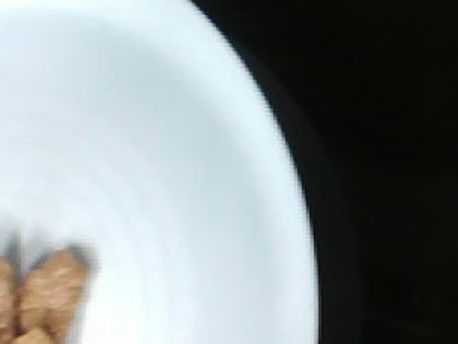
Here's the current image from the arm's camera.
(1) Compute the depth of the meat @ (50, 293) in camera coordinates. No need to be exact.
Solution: 7 inches
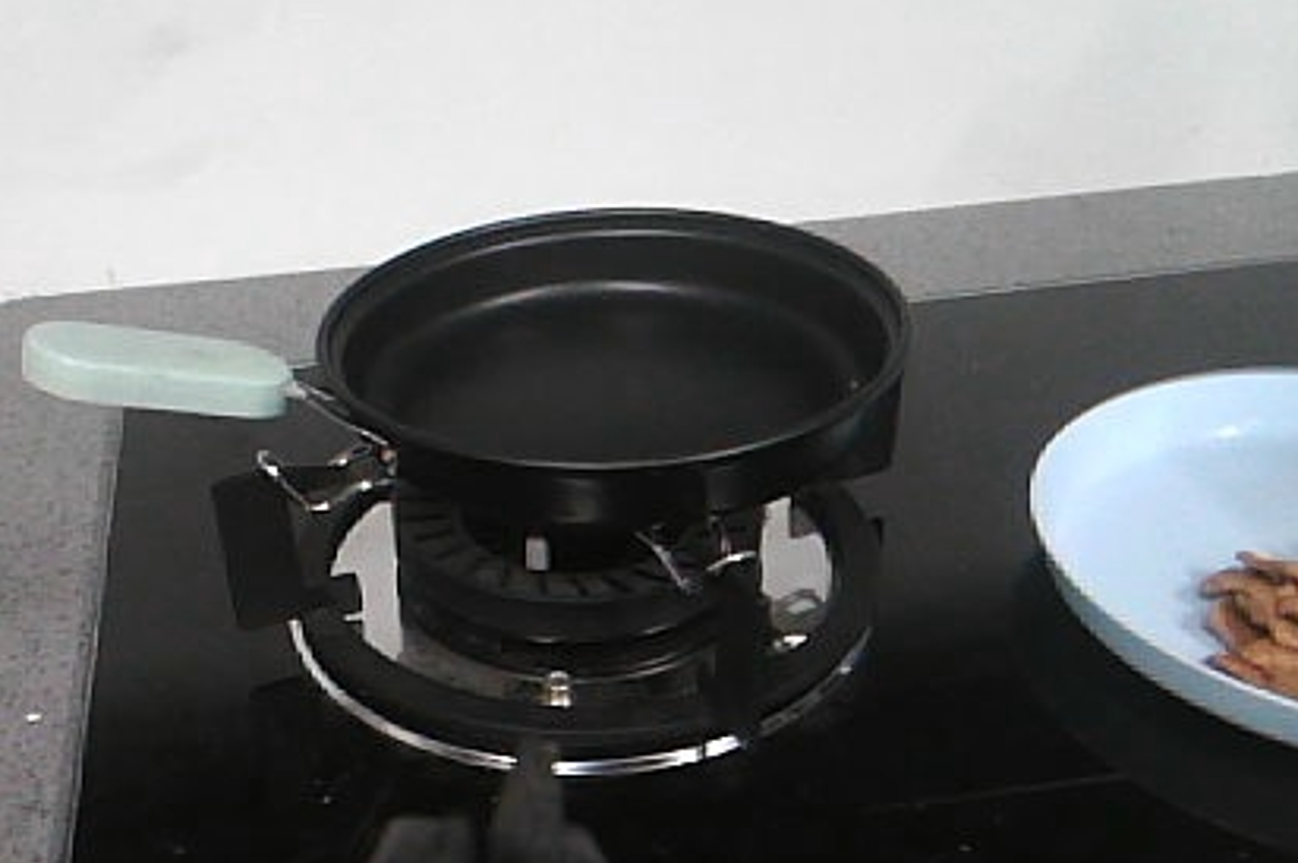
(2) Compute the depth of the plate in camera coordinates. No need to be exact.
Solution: 20 inches
